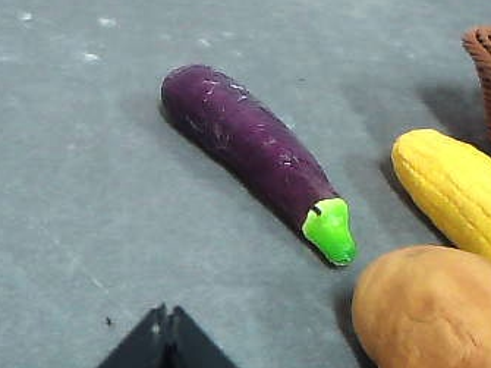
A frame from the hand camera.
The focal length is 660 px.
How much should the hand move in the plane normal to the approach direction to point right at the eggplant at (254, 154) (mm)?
47 mm to the right; 32 mm down
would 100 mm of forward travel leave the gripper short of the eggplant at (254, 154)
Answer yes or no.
Yes
